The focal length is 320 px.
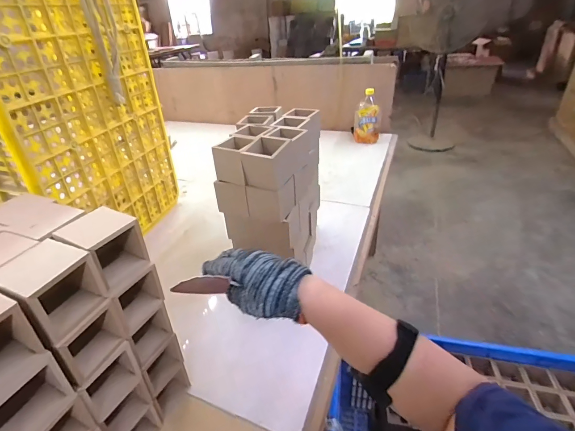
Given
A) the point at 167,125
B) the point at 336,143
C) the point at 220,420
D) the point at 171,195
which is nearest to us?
the point at 220,420

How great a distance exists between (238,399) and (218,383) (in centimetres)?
3.8

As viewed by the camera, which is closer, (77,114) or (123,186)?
(77,114)

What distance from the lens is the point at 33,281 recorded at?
0.26 m

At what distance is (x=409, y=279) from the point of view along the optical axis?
1536 millimetres

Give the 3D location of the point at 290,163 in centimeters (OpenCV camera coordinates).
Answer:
(0.4, -8.7, 51.9)

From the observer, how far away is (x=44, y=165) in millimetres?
526

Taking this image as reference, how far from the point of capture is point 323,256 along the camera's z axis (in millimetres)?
754

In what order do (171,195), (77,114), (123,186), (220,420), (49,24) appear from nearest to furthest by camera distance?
(220,420) < (49,24) < (77,114) < (123,186) < (171,195)

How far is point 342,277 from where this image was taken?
2.262 ft

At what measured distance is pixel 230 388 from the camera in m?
0.50

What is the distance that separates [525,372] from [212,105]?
1.60m

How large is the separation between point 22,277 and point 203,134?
1.29 metres

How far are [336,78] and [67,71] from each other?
99.3cm

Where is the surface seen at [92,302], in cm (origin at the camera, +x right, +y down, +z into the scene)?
(-19.6, 8.7, 31.4)

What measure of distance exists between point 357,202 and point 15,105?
78.5cm

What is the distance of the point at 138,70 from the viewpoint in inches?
28.34

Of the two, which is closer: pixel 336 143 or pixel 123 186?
pixel 123 186

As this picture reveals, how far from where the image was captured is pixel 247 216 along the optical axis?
55.1 centimetres

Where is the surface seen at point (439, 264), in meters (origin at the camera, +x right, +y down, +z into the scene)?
(0.786, 0.251, 1.742)

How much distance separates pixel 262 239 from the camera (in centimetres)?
56.7

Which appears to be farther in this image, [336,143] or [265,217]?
[336,143]

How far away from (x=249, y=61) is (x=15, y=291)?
1.36 meters
